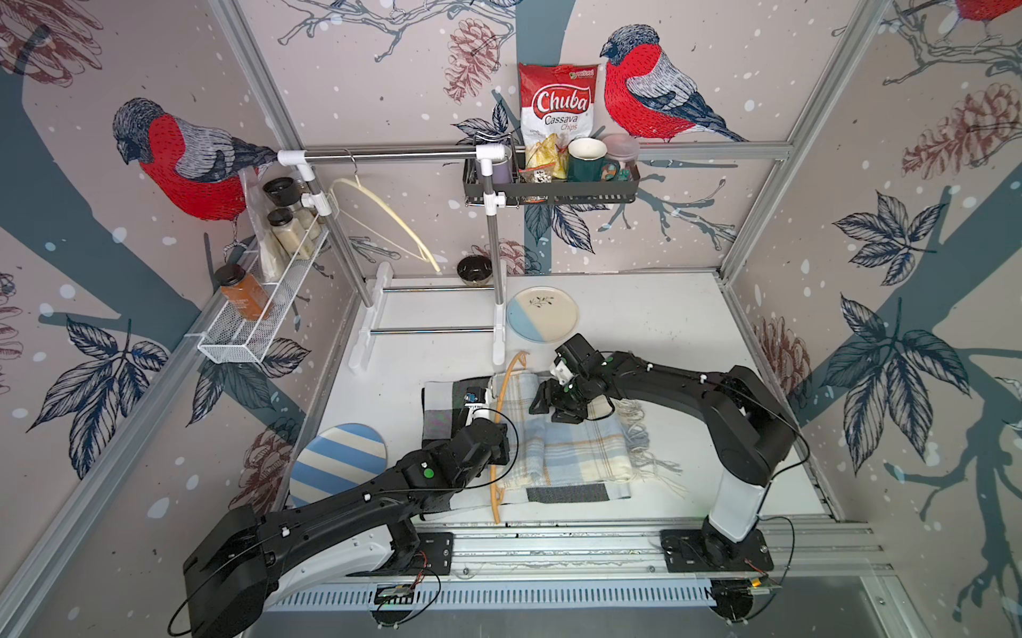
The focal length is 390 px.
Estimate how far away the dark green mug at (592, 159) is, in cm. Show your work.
Real size ≈ 10.9 cm
Opposite edges: (567, 159), (616, 159)
Size in pixels = 616 − 567 = 49 px
Distance from the camera = focal length × real size ÷ size in pixels = 390 × 10.9 ÷ 49 = 86.8 cm
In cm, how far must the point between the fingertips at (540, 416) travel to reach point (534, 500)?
17.4
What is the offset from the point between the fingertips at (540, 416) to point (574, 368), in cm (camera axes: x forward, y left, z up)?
-12.0, -6.2, 12.8
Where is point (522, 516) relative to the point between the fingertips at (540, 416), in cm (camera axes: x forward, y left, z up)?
-8.8, 4.0, -18.2
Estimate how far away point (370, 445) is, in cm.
89.3
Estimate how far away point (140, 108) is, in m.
0.579
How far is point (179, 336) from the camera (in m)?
0.639
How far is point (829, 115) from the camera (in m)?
0.861
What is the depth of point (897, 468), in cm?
71.5
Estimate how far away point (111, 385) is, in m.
0.529
